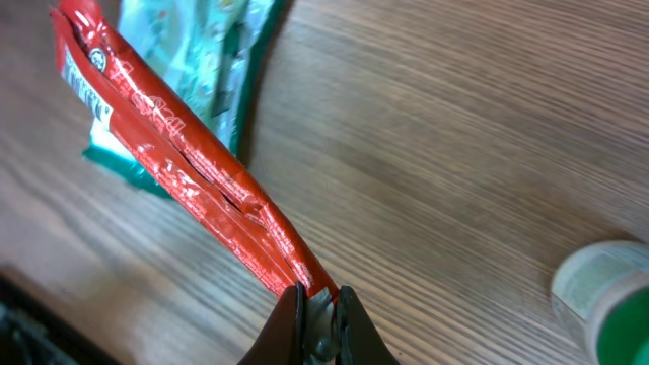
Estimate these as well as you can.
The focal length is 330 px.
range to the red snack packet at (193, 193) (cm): 11.7
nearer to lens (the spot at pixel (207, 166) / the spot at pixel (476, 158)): spot at pixel (207, 166)
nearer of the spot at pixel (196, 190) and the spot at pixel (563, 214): spot at pixel (196, 190)
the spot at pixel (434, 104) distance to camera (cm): 21.0
